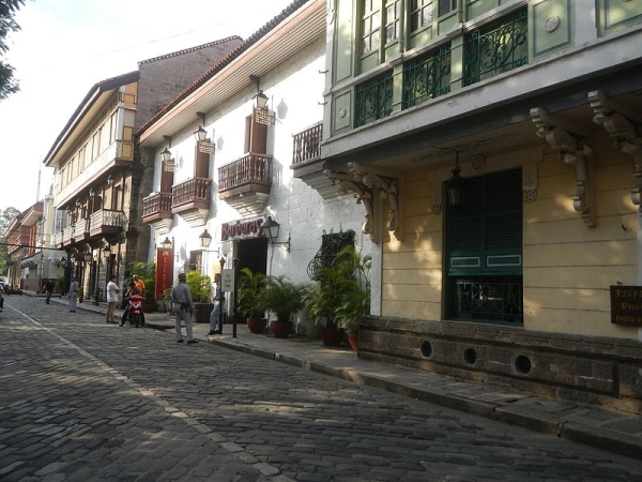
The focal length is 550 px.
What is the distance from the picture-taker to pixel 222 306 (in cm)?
1386

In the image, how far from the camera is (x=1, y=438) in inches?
187

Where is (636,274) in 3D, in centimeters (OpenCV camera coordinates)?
(354, 38, 621)

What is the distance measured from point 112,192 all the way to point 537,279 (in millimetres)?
25228

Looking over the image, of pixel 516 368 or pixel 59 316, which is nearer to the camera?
pixel 516 368

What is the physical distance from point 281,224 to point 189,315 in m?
3.87

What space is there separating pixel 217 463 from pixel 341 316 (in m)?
6.72

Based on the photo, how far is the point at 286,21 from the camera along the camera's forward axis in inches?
541

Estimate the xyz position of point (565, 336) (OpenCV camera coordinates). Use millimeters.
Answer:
(2997, 1174, 6781)

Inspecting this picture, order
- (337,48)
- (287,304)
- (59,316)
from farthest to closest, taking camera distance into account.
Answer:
(59,316) > (287,304) > (337,48)

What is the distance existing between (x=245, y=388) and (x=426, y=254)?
148 inches

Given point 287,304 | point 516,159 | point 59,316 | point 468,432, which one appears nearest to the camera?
point 468,432

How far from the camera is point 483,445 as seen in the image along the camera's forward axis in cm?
510

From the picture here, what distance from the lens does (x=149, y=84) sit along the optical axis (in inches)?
1032

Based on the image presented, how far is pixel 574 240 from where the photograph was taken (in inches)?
273

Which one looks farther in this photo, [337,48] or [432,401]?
[337,48]

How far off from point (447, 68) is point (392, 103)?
1.18 meters

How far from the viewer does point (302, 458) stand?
4.37 metres

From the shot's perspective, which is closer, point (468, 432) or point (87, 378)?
point (468, 432)

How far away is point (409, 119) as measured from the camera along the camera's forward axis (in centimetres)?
812

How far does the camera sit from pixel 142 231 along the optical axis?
25797mm

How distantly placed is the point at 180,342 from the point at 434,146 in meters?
7.81

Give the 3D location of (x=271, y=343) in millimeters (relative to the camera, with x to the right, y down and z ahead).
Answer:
(-1097, 2254, 12203)
